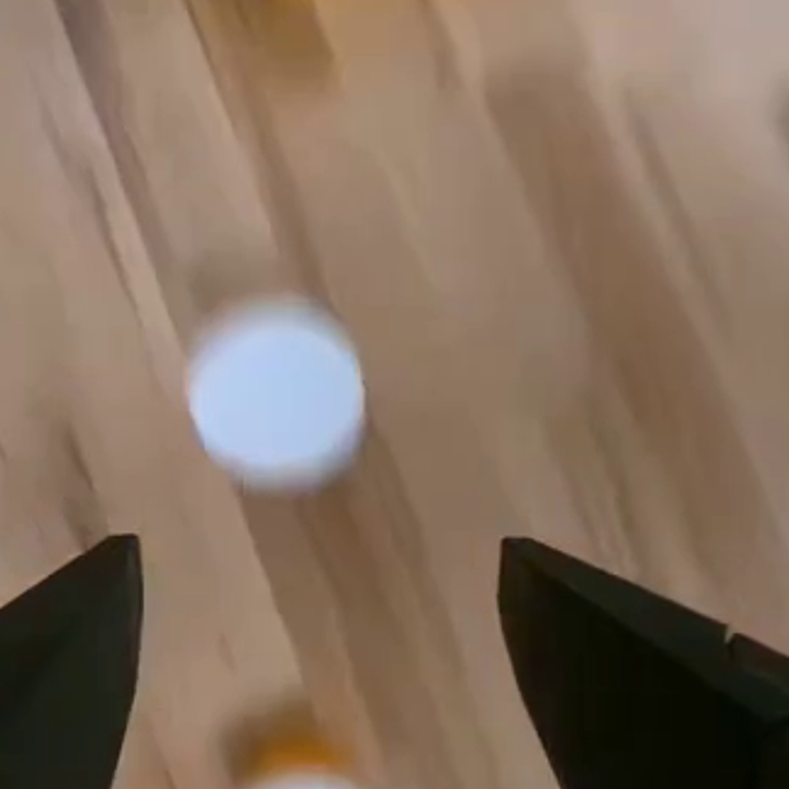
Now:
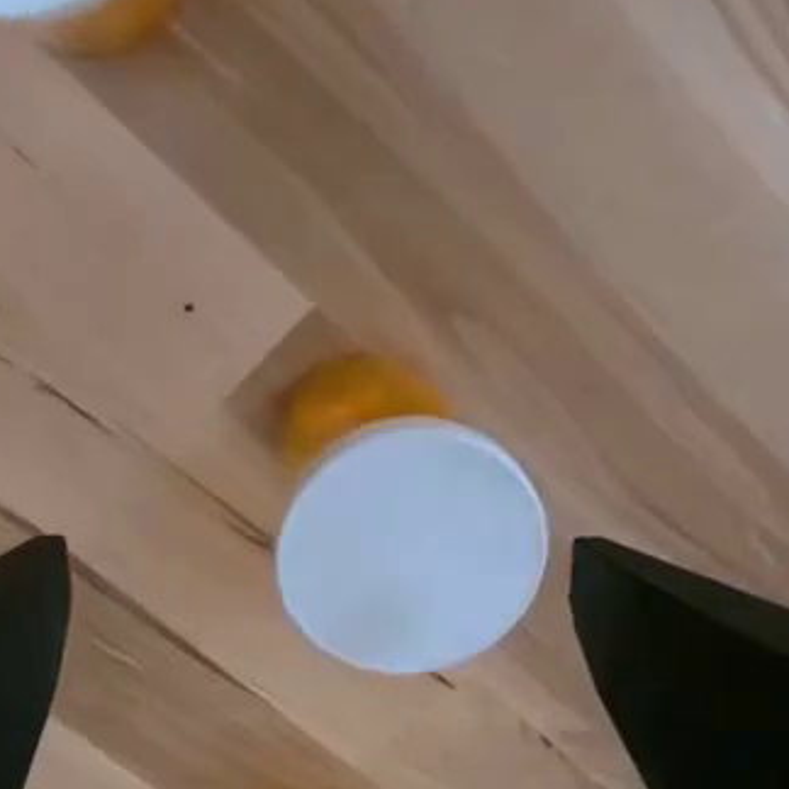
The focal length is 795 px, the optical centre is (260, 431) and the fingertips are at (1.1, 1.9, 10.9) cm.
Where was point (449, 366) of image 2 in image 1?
[368, 751]
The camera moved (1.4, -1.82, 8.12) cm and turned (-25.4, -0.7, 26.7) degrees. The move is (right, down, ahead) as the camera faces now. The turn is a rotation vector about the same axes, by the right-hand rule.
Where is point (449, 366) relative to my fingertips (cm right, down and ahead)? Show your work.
Same point in image 1: (368, 751)
Lens distortion: too large to triangulate
Depth: about 18.6 cm
Right of the camera = (x - centre x) * depth / focal length = (449 - 260) * 18.6 / 795 = 4.4 cm
Down from the camera = (y - centre y) * depth / focal length = (366 - 431) * 18.6 / 795 = -1.5 cm
Offset = (right, down, depth) - fingertips = (4.4, -1.5, 18.6) - (1.1, 1.9, 10.9) = (3.3, -3.4, 7.7) cm
Between the fingers? no
